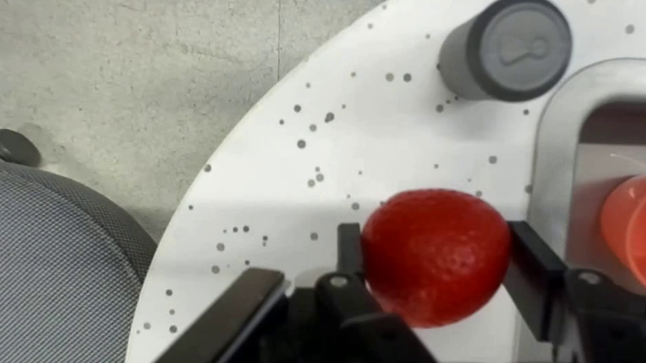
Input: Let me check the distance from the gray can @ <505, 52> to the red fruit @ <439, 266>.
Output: Best guess: 6.0 centimetres.
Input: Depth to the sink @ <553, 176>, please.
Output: 18.0 centimetres from the camera.
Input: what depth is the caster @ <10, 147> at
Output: Roughly 75.1 centimetres.
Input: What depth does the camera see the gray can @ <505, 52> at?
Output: 12.7 centimetres, roughly.
